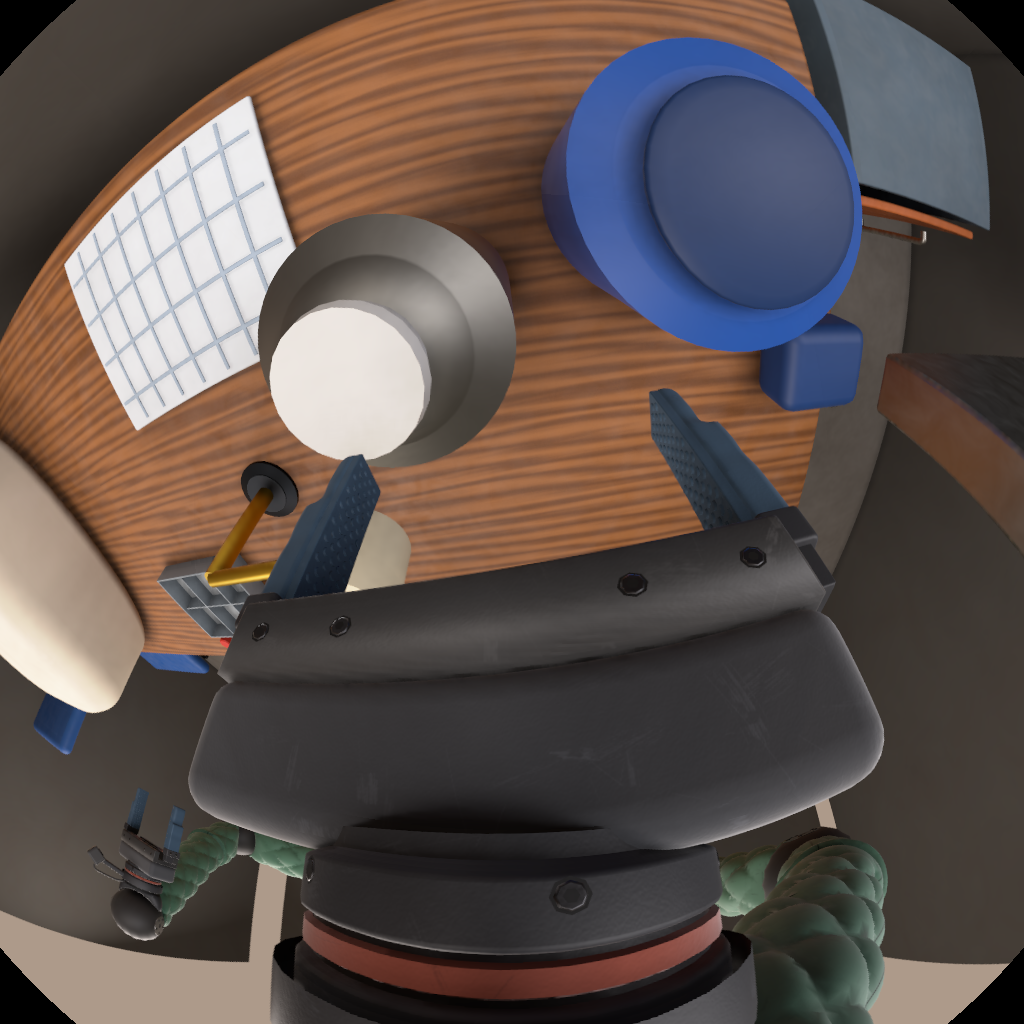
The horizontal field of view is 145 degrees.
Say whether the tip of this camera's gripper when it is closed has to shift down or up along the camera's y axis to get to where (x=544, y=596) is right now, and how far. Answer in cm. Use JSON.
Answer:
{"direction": "down", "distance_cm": 3.9}

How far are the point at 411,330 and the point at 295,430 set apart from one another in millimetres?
76

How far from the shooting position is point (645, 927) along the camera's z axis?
0.074 feet

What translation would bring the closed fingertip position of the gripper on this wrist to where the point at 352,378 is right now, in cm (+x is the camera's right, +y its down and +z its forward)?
(-6.8, -3.3, 1.3)

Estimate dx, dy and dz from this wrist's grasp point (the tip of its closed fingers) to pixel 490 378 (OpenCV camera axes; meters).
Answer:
(-0.010, -0.048, 0.068)

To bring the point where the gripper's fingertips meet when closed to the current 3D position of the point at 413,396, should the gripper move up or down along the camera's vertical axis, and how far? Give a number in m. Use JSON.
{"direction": "up", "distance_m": 0.025}

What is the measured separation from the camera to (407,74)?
219 millimetres

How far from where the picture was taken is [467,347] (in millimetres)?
198

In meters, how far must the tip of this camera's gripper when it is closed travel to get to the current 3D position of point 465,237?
0.141

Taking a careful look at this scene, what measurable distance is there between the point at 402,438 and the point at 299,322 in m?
0.073

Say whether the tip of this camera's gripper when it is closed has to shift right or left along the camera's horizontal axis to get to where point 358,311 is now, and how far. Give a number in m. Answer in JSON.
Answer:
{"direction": "left", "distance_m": 0.061}

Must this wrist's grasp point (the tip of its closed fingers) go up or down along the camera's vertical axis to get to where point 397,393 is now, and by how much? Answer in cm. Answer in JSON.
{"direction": "up", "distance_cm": 2.6}

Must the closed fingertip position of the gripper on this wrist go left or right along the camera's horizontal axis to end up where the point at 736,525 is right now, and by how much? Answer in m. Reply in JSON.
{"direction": "right", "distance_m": 0.041}

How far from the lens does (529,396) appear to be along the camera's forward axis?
18.19 inches

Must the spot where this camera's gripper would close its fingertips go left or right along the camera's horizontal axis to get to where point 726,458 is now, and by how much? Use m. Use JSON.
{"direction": "right", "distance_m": 0.059}

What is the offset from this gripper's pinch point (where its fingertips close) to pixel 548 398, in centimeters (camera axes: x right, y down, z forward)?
(4.6, -10.7, 31.3)

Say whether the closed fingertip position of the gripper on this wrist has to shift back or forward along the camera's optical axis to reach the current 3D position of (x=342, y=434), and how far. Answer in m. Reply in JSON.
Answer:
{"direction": "forward", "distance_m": 0.030}

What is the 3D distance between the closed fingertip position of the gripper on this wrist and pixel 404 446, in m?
0.110

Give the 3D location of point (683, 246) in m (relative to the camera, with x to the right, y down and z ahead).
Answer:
(0.098, -0.151, 0.182)

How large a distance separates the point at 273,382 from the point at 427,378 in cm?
7.5
